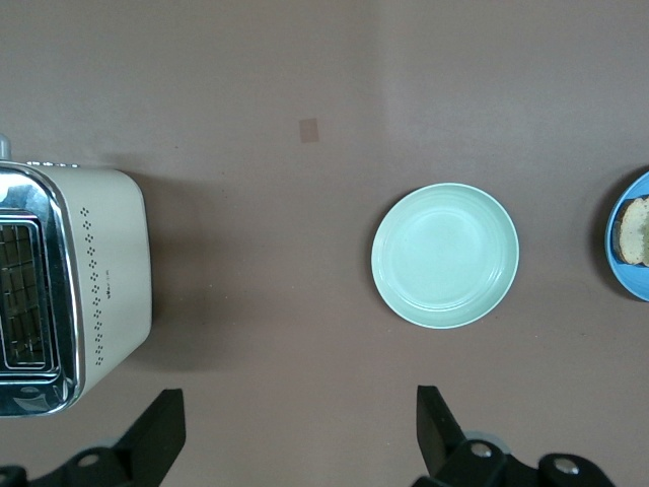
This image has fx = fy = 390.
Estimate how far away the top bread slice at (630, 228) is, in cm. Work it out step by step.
Physical size ≈ 8.6 cm
Opposite edges: (630, 201), (630, 264)
Size in pixels = 264 - 201 = 63 px
Distance = focal length * physical size / size in pixels = 390 * 8.6 / 63 = 53.2 cm
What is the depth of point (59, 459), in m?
0.594
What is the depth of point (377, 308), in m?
0.559
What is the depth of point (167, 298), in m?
0.553
